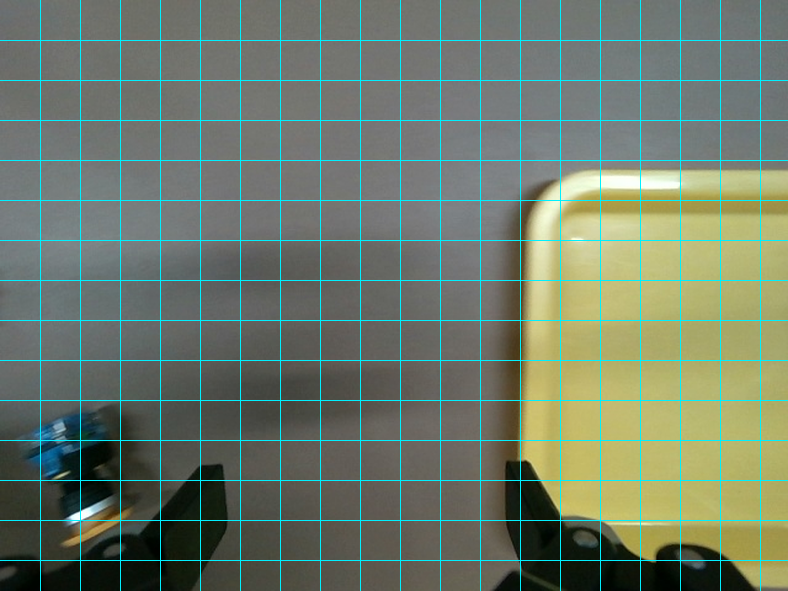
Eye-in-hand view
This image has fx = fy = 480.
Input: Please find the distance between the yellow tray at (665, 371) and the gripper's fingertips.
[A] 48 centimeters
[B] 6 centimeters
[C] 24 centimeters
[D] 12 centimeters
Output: C
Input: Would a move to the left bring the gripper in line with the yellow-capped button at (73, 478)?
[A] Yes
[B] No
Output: A
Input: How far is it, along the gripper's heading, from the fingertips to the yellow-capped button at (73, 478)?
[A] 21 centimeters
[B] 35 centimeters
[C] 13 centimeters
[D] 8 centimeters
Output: C
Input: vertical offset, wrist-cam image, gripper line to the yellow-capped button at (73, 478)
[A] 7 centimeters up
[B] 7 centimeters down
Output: B
